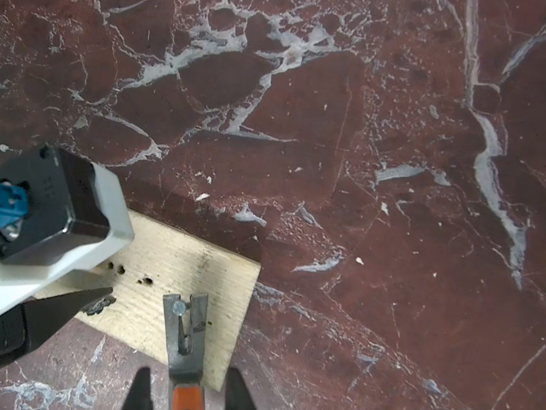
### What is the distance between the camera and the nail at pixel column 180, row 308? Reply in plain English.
203 mm from the camera.

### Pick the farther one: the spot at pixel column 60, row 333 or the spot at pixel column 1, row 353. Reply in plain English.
It's the spot at pixel column 60, row 333.

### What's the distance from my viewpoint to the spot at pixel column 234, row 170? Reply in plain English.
Approximately 283 mm.

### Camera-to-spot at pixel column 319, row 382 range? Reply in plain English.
The depth is 272 mm.

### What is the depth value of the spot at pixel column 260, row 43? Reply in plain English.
Approximately 294 mm.

